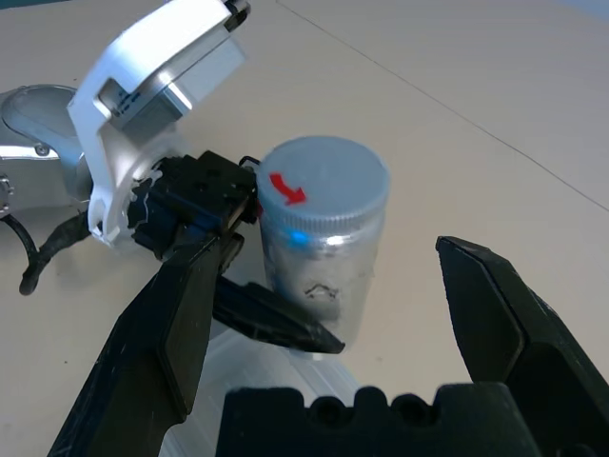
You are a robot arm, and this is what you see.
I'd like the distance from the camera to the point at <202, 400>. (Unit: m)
0.24 m
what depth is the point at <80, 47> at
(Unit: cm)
50 cm
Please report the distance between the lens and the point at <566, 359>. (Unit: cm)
7 cm
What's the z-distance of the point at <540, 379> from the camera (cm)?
8 cm
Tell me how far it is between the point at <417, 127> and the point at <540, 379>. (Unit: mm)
438 mm
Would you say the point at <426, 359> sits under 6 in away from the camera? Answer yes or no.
no
